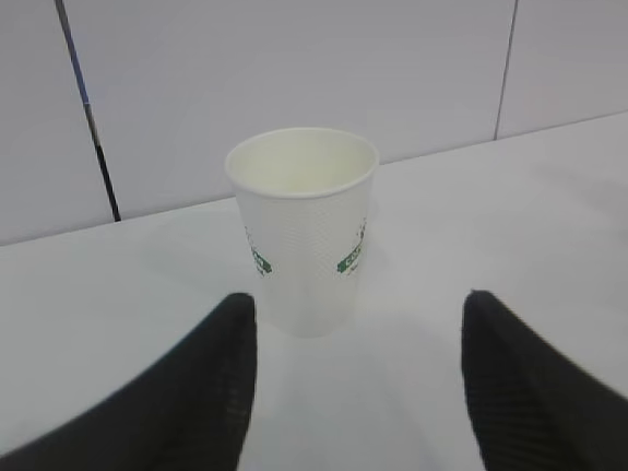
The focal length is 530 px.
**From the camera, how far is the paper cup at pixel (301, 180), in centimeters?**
38.0 centimeters

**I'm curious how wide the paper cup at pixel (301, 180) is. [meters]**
0.076 meters

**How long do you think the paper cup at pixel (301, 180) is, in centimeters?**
13.5 centimeters

